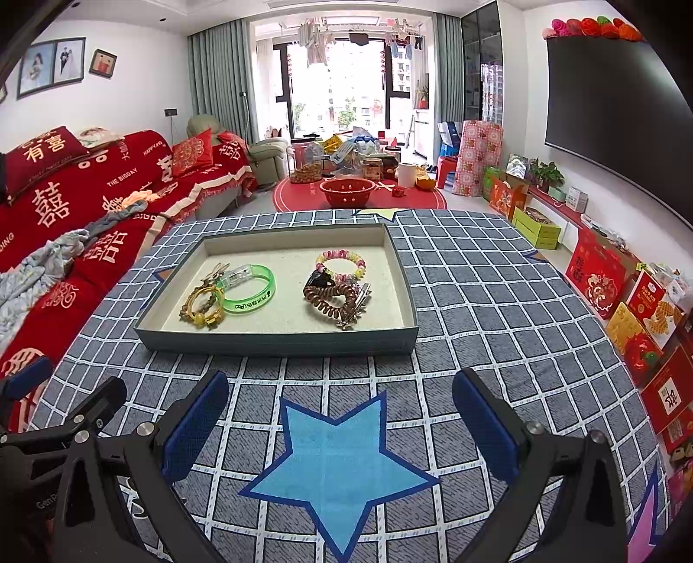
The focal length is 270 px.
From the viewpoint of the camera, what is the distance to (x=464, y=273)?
33.3 centimetres

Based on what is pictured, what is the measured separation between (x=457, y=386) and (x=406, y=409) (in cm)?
11.6

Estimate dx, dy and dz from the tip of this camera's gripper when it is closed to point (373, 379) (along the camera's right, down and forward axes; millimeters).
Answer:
(28, 34, 88)

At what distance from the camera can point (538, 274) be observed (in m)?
0.322

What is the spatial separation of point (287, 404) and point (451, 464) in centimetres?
13.7

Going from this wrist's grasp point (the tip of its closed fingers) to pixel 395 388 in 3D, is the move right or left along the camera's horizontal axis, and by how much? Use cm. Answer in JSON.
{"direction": "right", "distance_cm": 4.6}

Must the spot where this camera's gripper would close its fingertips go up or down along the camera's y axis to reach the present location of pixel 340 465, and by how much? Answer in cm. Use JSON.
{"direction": "down", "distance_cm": 8.3}

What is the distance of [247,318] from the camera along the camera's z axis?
0.279 metres

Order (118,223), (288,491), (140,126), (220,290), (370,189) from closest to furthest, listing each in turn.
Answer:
(288,491)
(220,290)
(370,189)
(118,223)
(140,126)

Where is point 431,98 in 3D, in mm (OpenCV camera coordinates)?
(1190, -2549, 2602)

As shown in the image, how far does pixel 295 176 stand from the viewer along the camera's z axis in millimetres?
1137

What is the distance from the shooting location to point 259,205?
2215mm

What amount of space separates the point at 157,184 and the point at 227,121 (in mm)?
1713

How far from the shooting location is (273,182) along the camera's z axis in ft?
8.069

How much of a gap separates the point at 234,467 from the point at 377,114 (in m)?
4.970

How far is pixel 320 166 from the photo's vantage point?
1.140 meters

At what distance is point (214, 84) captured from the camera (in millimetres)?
2256

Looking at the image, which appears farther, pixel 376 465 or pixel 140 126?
pixel 140 126

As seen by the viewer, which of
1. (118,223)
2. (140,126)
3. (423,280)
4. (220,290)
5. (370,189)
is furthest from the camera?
(140,126)

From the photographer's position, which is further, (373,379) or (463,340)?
(463,340)

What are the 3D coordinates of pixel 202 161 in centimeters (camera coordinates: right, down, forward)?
(-110.1, -107.9, 174.1)

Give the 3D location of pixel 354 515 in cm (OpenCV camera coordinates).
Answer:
(1.0, 14.3, 13.0)

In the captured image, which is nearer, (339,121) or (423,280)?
(423,280)

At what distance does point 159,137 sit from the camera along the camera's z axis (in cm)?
163.4

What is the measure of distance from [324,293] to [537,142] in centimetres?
272.4

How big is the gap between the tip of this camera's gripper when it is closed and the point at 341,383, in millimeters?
95

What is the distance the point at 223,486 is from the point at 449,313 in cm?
27.1
